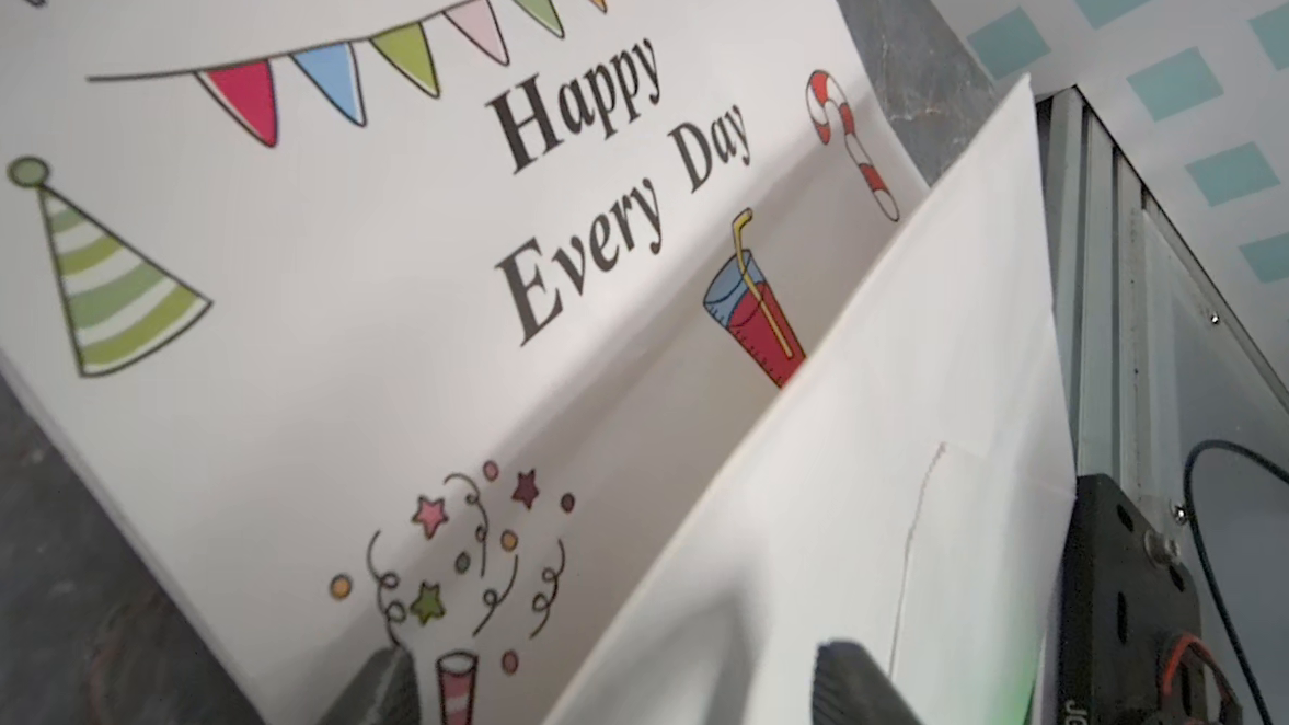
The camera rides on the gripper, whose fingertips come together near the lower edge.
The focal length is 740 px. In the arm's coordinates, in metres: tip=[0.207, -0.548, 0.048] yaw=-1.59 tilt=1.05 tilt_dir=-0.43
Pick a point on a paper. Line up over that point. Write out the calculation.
Paper: pixel (386, 174)
Spot straight below the gripper: (510, 691)
Offset right in the image ≈ -0.032 m
Offset up in the image ≈ 0.073 m
Image right, in the arm's axes = (cos(yaw), sin(yaw)) = (cos(-1.59), sin(-1.59)) = (-0.019, -1.000)
Image up, in the arm's axes = (-sin(yaw), cos(yaw)) = (1.000, -0.019)
Move = offset right * image right + offset up * image up = -0.032 * (-0.019, -1.000) + 0.073 * (1.000, -0.019) = (0.074, 0.031) m
New position = tip + move = (0.207, -0.548) + (0.074, 0.031) = (0.281, -0.517) m
Distance to move = sqrt(0.074^2 + 0.031^2) = 0.080 m
Lined up already (within 0.02 m)? 0.080 >= 0.02, so no
